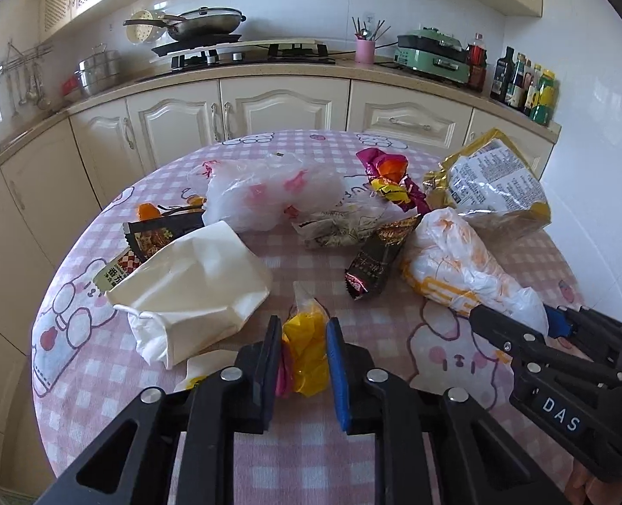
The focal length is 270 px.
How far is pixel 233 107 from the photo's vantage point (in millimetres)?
749

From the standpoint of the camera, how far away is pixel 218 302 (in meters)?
0.143

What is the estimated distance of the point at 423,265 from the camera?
0.169m

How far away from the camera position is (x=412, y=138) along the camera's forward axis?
76.9 centimetres

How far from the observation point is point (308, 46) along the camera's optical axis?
0.836 meters

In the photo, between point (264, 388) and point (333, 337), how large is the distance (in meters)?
0.037

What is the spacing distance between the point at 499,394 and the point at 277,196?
0.673ft

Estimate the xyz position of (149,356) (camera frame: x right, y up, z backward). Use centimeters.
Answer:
(-9.0, -5.7, -12.0)

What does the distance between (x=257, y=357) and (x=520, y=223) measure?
0.202m

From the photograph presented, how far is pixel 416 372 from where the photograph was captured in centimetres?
14.1

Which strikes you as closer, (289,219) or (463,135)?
(289,219)

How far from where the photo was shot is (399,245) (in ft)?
0.612

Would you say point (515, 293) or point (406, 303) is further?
point (406, 303)

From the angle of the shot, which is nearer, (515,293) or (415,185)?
(515,293)

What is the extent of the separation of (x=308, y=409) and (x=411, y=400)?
0.079 metres

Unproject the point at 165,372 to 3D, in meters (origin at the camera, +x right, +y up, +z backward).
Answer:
(-0.086, -0.072, -0.130)

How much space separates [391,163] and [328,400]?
0.178 m

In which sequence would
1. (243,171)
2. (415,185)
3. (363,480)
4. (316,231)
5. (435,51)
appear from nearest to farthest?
(363,480) < (243,171) < (316,231) < (415,185) < (435,51)

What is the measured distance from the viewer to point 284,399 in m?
0.128

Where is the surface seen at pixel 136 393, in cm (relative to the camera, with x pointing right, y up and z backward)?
(-10.3, -8.3, -11.6)

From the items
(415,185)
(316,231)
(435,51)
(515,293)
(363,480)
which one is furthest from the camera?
(435,51)

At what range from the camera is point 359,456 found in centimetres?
10.5

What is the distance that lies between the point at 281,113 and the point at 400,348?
0.801 metres
